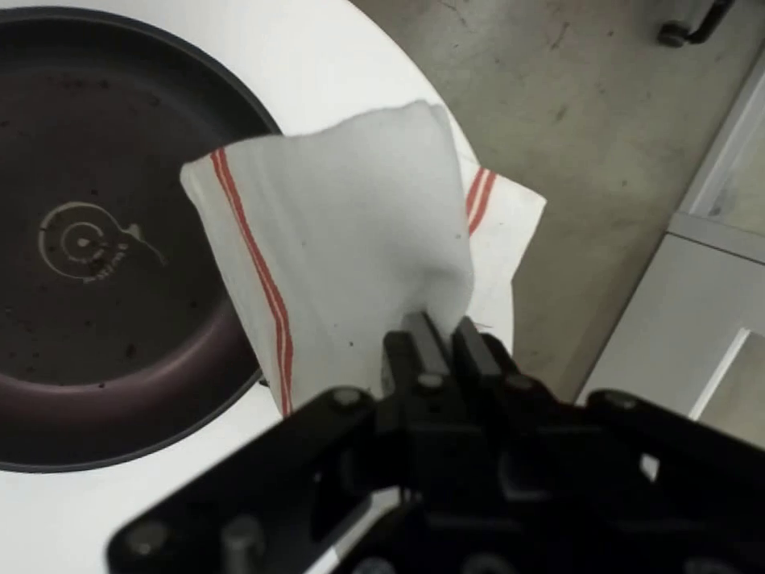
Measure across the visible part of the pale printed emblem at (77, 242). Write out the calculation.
Real size ≈ 7.0 cm
Edges: (39, 253), (137, 227)
Size in the image = √((137 − 39)² + (253 − 227)²) = 101 px
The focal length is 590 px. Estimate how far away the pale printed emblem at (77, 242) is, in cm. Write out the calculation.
Distance = focal length × real size ÷ size in the image = 590 × 7.0 ÷ 101 = 40.9 cm
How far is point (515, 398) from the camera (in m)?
0.125
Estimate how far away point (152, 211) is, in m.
0.438
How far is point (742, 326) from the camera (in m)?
1.530
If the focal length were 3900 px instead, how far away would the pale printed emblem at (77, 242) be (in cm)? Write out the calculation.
Distance = focal length × real size ÷ size in the image = 3900 × 7.0 ÷ 101 = 270.3 cm
